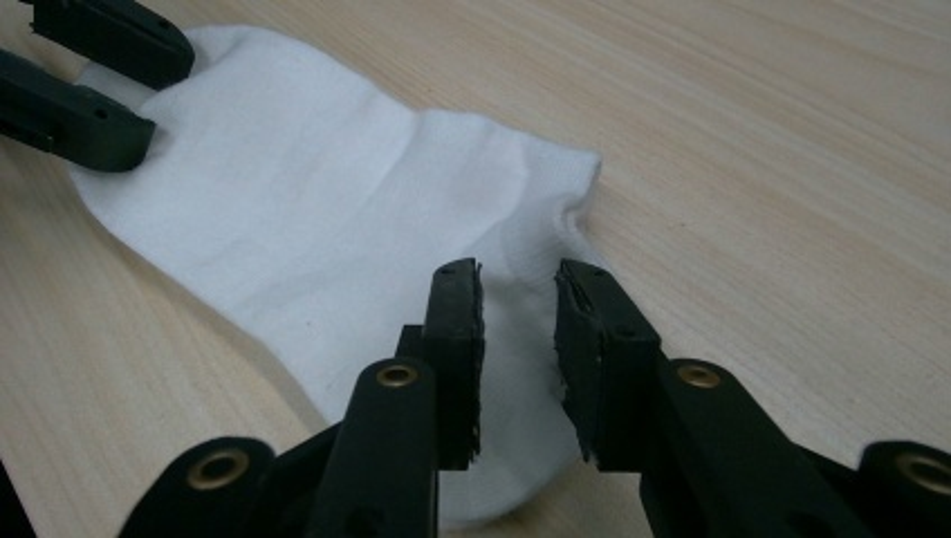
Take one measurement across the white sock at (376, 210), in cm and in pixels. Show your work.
Real size: about 7.9 cm
Edges: (263, 340), (461, 114)
Size in the image = sqrt((461 - 263)^2 + (340 - 114)^2) = 300 px
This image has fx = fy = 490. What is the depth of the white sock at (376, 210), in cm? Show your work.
Depth = focal length * real size / size in the image = 490 * 7.9 / 300 = 12.9 cm
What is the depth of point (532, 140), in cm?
12.5
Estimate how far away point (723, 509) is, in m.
0.049
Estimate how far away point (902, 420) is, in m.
0.107
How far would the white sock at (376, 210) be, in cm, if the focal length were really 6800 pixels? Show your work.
Depth = focal length * real size / size in the image = 6800 * 7.9 / 300 = 179.1 cm
